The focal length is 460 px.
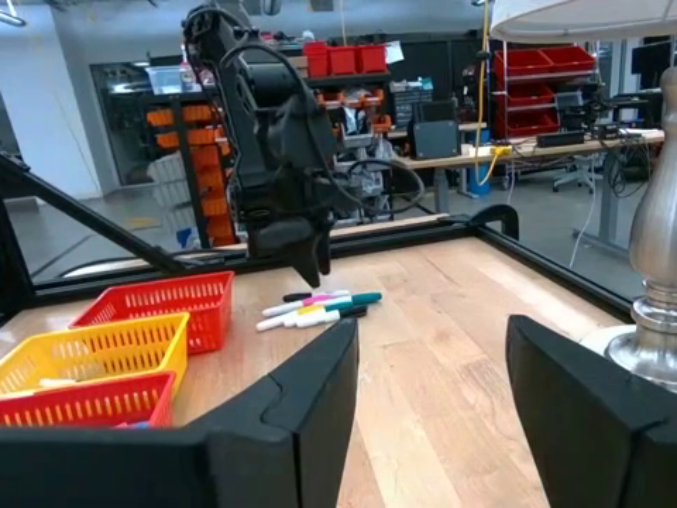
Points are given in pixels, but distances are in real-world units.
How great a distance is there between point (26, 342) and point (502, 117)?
4.402 metres

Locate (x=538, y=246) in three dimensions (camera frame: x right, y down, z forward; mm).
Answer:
(1371, -53, 2997)

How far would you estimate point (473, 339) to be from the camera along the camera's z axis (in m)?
0.448

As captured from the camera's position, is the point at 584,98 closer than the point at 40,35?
Yes

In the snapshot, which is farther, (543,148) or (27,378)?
(543,148)

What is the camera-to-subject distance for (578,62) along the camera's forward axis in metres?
4.250

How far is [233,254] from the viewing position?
2.501ft

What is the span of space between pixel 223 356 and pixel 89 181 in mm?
5499

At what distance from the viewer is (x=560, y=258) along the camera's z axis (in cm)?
271.8

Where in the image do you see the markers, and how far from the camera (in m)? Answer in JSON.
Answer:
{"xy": [319, 306], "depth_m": 0.551}

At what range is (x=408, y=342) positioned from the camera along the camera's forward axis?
0.461 meters

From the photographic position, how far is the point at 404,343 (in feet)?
1.507

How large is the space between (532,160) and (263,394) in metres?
2.671

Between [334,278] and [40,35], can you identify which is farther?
[40,35]

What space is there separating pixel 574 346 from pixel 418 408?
0.299 metres

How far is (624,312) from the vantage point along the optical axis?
43.7 cm

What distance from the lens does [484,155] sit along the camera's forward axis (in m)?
2.287

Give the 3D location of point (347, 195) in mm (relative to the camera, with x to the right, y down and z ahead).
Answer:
(13, -72, 562)
